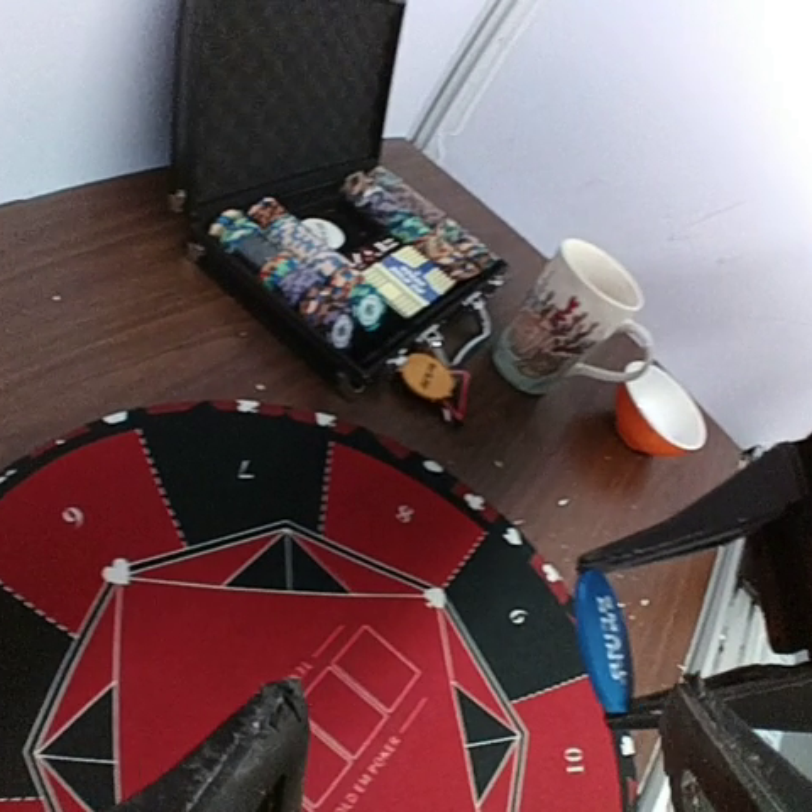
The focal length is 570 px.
> Of left or right, which half of the picture lacks the blue disc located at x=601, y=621?
left
> Always grabbing the leftmost remaining item in view, which of the red-black triangle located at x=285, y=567 or the blue disc gets picked second?
the blue disc
> If the mug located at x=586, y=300 is ranked as more distant from the camera than the red-black triangle, is that ranking correct or wrong?
correct
> Which image half, right or left, should the arm drop a lid in so it is on the other side from the mug?
left
> Which of the mug or the red-black triangle sits with a smaller gap to the image's upper border?
the mug
> Is it false that the mug sits left of the photo's centre?
yes
